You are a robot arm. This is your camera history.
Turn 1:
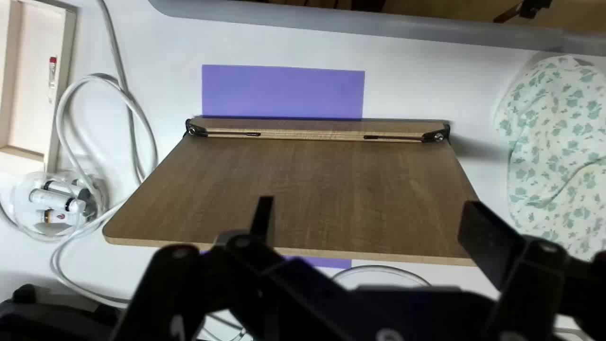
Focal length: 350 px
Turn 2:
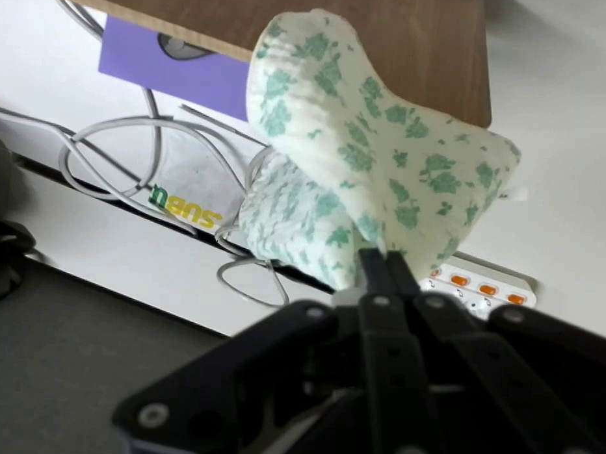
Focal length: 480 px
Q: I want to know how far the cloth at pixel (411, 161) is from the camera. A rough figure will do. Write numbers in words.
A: nineteen centimetres
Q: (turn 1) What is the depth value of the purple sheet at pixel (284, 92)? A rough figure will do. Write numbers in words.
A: fifty-five centimetres
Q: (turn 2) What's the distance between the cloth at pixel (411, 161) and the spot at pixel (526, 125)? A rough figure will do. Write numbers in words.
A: forty-seven centimetres
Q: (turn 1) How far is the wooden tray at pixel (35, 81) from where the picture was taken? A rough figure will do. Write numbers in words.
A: fifty-seven centimetres
